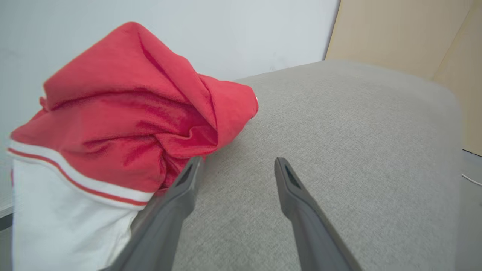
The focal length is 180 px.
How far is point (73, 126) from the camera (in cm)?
13.4
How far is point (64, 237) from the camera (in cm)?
13.4
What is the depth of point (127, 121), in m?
0.133
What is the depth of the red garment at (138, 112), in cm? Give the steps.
Physical size ≈ 12.3 cm
Edge pixels: (93, 193), (173, 53)
Size in pixels = √((173 - 93)² + (193 - 53)²) = 161 px
Distance = focal length × physical size / size in pixels = 180 × 12.3 / 161 = 13.8 cm
